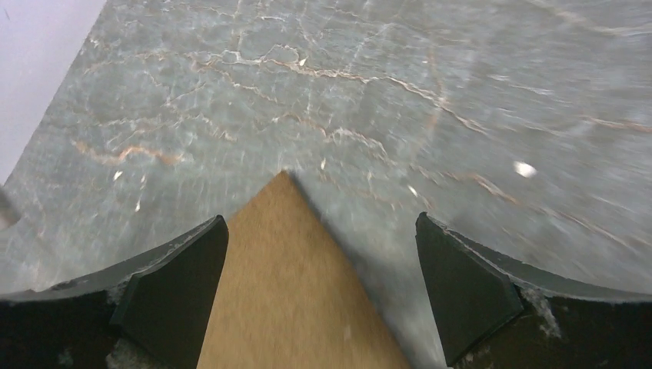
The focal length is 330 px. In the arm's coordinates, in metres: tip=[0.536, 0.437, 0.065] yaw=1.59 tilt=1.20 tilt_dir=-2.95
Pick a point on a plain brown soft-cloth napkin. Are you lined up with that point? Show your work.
Plain brown soft-cloth napkin: pixel (295, 319)
Where the gripper would land if it went straight down: (357, 236)
Offset right in the image ≈ -0.042 m
Offset up in the image ≈ -0.047 m
Image right, in the arm's axes = (cos(yaw), sin(yaw)) = (cos(1.59), sin(1.59)) = (-0.019, 1.000)
Image up, in the arm's axes = (-sin(yaw), cos(yaw)) = (-1.000, -0.019)
Move = offset right × image right + offset up × image up = -0.042 × (-0.019, 1.000) + (-0.047) × (-1.000, -0.019) = (0.048, -0.041) m
Goal = tip + move = (0.536, 0.437) + (0.048, -0.041) = (0.584, 0.396) m
Distance to move = √(0.048² + (-0.041)²) = 0.063 m
Lined up (within 0.02 m)? 0.063 ≥ 0.02, so no
